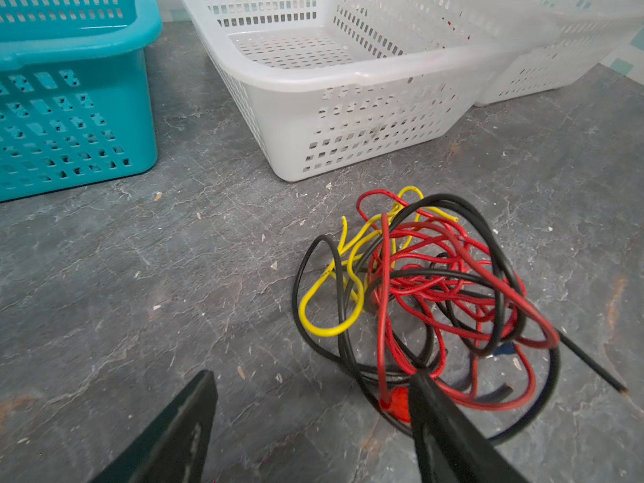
Q1. please estimate depth for the surface at (244, 385)
No need to be exact.
A1. 149 millimeters.

Q2. What is the distance between the surface at (623, 209) and the surface at (544, 107), measured point to point? No need to be exact.
A2. 167 millimeters.

Q3. The surface at (529, 455) to the surface at (244, 385), how far? No need to be exact.
A3. 155 millimeters.

Q4. between the surface at (222, 243) and the surface at (623, 209) which is further from camera
A4. The surface at (623, 209).

Q5. Tell me the depth offset from the surface at (163, 380) to the surface at (544, 107). No need to be exact.
A5. 220 millimeters.

Q6. I'd like the distance from the camera to the surface at (5, 212). No need to be exact.
A6. 185 millimeters.

